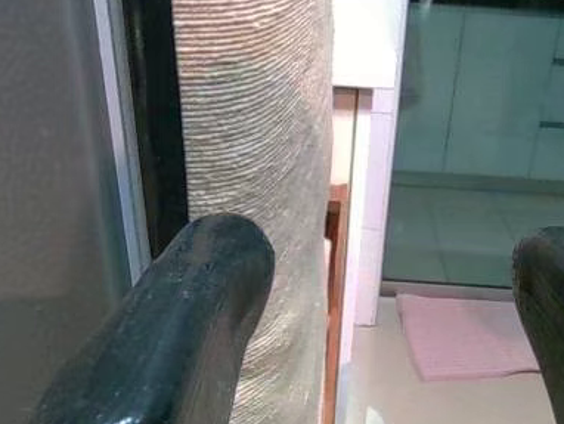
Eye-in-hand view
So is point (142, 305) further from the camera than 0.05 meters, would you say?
Yep
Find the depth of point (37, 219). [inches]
6.5 inches
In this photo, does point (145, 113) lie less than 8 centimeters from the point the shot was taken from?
Nope
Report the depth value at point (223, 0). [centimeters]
13.7 centimeters
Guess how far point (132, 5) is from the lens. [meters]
0.133 meters
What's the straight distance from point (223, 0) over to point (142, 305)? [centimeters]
8.8 centimeters
